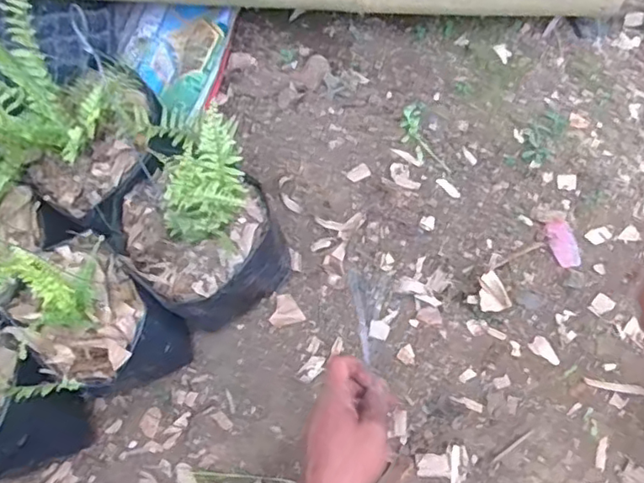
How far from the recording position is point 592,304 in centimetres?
67.5

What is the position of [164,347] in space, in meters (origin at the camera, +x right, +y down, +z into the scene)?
(-0.166, 0.114, 0.632)

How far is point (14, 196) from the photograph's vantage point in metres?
0.676

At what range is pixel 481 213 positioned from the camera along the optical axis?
73.7 centimetres

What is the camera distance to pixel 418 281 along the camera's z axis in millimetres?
702

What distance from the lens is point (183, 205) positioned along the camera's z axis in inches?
22.76

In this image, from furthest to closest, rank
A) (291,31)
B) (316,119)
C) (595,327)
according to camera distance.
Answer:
1. (291,31)
2. (316,119)
3. (595,327)

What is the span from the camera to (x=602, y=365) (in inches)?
25.33

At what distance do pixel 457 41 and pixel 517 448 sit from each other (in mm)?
554

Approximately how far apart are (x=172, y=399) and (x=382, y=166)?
0.383 meters

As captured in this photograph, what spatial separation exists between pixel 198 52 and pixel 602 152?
555 mm

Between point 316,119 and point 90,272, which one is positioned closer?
point 90,272

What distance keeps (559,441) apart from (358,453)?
29.4cm

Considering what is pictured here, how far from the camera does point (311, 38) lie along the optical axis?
88.6 cm

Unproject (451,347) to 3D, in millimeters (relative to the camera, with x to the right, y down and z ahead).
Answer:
(152, 125, 668)

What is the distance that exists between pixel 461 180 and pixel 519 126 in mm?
110

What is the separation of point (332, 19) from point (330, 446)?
64.5 cm

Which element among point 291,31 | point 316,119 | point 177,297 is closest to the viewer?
point 177,297

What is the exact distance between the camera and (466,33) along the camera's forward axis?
2.773 ft

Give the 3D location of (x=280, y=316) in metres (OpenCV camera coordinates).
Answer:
(-0.048, 0.091, 0.695)

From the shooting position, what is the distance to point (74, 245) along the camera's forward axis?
64.1 centimetres

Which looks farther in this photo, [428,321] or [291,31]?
[291,31]

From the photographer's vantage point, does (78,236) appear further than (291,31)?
No
